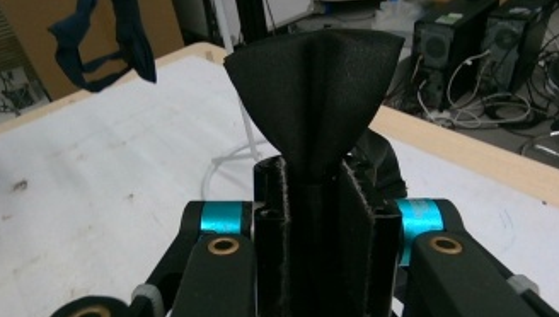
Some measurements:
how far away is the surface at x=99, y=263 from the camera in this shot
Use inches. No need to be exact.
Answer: 13
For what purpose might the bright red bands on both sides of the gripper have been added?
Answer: The bands on the sides of the gripper are bright turquoise blue rather than red, and the photo does not show their purpose.
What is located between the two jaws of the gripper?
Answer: A piece of black fabric is held between the two jaws of the gripper.
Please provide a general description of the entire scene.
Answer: The photo shows a black gripper above a white work surface with a light wooden edge, holding dark material that fans out at the top. A dark blue cloth hangs at the upper left. Black electronic equipment and tangled cables are visible in the background on the right.
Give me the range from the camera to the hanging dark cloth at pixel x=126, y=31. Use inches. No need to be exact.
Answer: 12
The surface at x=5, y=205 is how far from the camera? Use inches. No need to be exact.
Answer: 16
